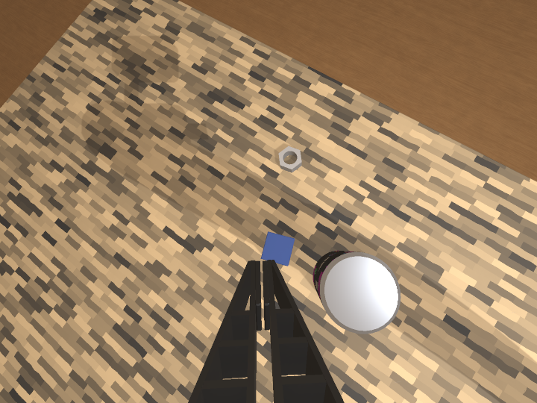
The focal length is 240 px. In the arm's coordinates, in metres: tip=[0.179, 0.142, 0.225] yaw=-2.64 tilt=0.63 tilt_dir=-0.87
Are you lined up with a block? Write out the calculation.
Block: pixel (277, 248)
Spot straight below the gripper: (285, 254)
Error right in the image ~ -0.010 m
Error up in the image ~ 0.008 m
Image right, in the arm's axes = (cos(yaw), sin(yaw)) = (cos(-2.64), sin(-2.64)) = (-0.877, -0.481)
Image up, in the arm's axes = (-sin(yaw), cos(yaw)) = (0.481, -0.877)
Move = error right * image right + error up * image up = -0.010 * (-0.877, -0.481) + 0.008 * (0.481, -0.877) = (0.013, -0.002) m
Target = tip + move = (0.179, 0.142) + (0.013, -0.002) = (0.192, 0.140) m
Length of the move = sqrt(0.013**2 + (-0.002)**2) = 0.013 m
Lined up (within 0.02 m)? 0.013 < 0.02, so yes
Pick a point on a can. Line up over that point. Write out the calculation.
Can: pixel (357, 290)
Spot straight below the gripper: (285, 254)
Error right in the image ~ 0.069 m
Error up in the image ~ -0.032 m
Image right, in the arm's axes = (cos(yaw), sin(yaw)) = (cos(-2.64), sin(-2.64)) = (-0.877, -0.481)
Image up, in the arm's axes = (-sin(yaw), cos(yaw)) = (0.481, -0.877)
Move = error right * image right + error up * image up = 0.069 * (-0.877, -0.481) + (-0.032) * (0.481, -0.877) = (-0.076, -0.005) m
Target = tip + move = (0.179, 0.142) + (-0.076, -0.005) = (0.103, 0.137) m
Length of the move = sqrt((-0.076)**2 + (-0.005)**2) = 0.076 m
Lined up before the move (within 0.02 m)? 0.076 >= 0.02, so no
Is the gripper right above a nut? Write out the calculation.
Nut: pixel (288, 153)
Spot straight below the gripper: (285, 254)
Error right in the image ~ 0.009 m
Error up in the image ~ 0.150 m
Image right, in the arm's axes = (cos(yaw), sin(yaw)) = (cos(-2.64), sin(-2.64)) = (-0.877, -0.481)
Image up, in the arm's axes = (-sin(yaw), cos(yaw)) = (0.481, -0.877)
Move = error right * image right + error up * image up = 0.009 * (-0.877, -0.481) + 0.150 * (0.481, -0.877) = (0.064, -0.136) m
Target = tip + move = (0.179, 0.142) + (0.064, -0.136) = (0.243, 0.006) m
Length of the move = sqrt(0.064**2 + (-0.136)**2) = 0.150 m
Lined up (within 0.02 m)? 0.150 >= 0.02, so no
